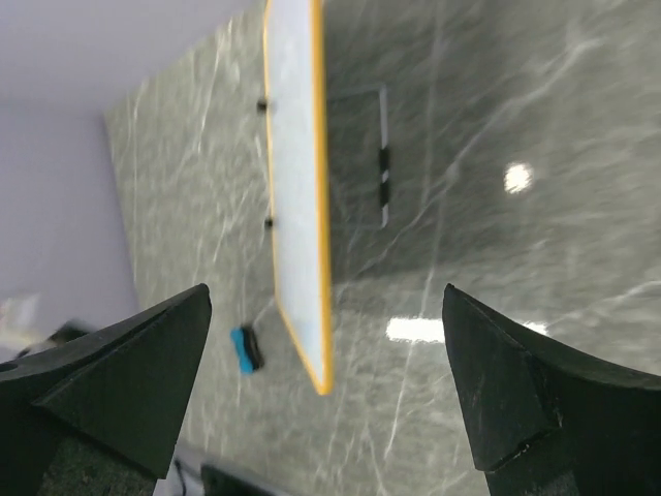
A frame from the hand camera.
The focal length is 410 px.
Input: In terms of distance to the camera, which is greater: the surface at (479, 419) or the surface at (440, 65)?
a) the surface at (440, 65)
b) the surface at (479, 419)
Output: a
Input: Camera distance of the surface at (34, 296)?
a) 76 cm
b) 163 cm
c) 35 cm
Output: a
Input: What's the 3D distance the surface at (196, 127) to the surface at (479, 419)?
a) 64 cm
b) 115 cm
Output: a
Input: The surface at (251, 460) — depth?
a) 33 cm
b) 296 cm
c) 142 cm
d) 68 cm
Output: d
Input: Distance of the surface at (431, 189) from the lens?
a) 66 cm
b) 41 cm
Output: b
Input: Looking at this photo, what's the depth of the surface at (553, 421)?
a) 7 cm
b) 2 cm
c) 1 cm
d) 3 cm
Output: a
